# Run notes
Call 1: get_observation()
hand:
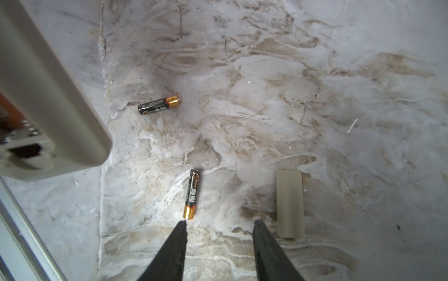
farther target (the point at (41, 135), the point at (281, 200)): The point at (281, 200).
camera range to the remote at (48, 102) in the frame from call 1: 6.1 cm.
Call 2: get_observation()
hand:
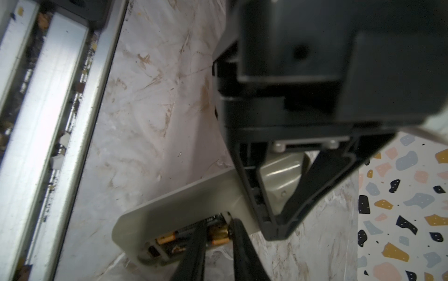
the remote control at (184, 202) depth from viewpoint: 9.2 cm.
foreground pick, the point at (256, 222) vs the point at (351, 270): The point at (256, 222).
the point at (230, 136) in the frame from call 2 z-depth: 5.2 cm.
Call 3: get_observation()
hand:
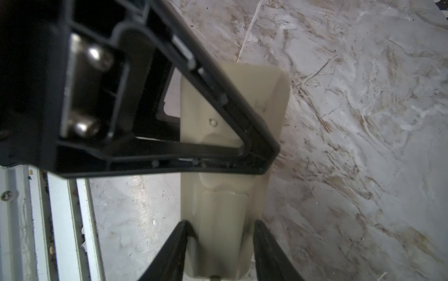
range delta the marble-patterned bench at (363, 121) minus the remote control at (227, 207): 17.0 cm.
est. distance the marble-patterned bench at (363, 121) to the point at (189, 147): 30.4 cm.
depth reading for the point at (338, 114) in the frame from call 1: 15.9 cm.
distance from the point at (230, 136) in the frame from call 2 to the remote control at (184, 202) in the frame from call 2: 5.8 cm.
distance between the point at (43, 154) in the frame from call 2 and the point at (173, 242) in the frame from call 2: 11.7 cm.
